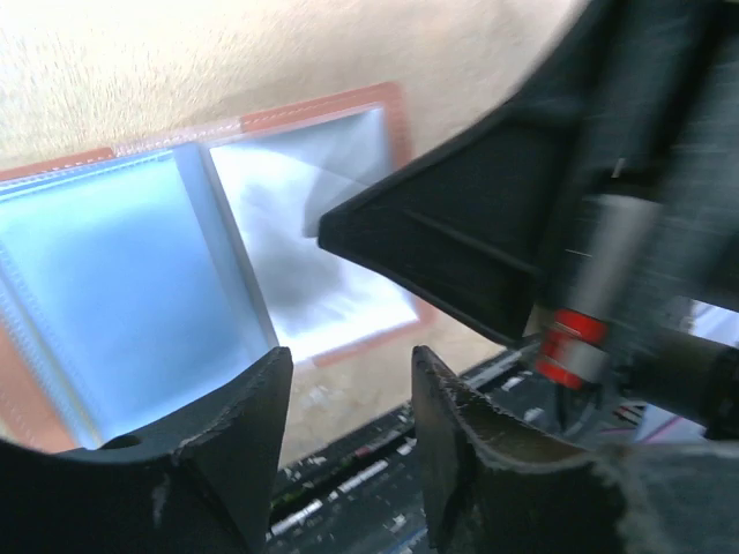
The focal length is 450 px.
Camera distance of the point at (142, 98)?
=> 14.1 centimetres
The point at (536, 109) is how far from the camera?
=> 10.3 centimetres
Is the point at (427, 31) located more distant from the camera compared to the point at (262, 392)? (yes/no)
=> yes
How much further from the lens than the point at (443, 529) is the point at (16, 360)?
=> 4.9 centimetres
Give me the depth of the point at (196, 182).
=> 15.6 centimetres
